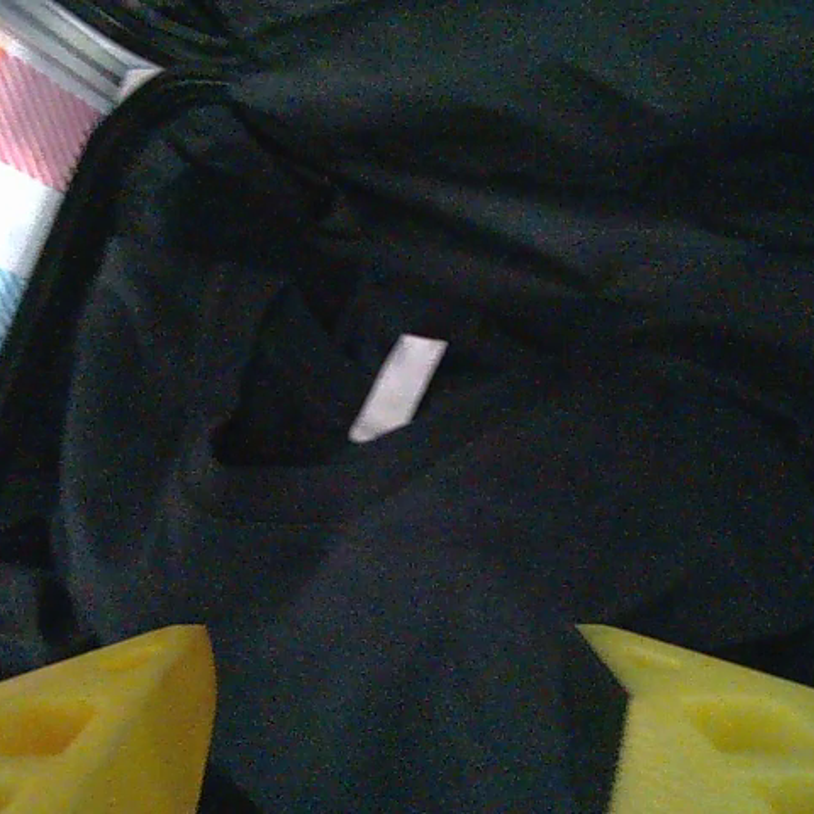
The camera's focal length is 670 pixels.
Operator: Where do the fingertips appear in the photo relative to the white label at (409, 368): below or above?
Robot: below
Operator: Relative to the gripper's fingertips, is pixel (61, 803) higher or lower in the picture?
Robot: lower
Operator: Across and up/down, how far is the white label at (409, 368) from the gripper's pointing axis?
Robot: 1.0 centimetres right / 2.5 centimetres down
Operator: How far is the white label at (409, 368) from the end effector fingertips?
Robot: 16.8 centimetres
